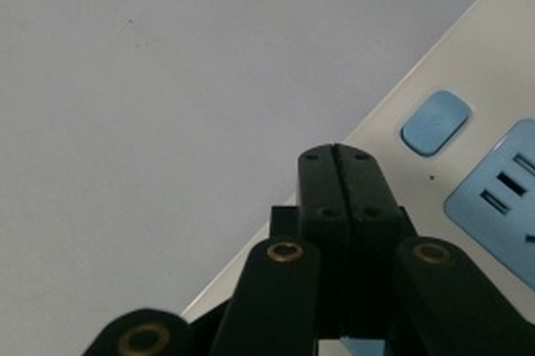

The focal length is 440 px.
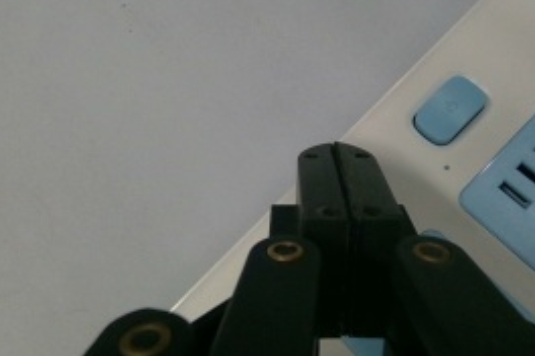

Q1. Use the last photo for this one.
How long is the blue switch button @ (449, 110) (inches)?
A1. about 0.7 inches

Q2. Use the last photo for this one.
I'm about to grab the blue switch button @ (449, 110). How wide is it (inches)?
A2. about 0.5 inches

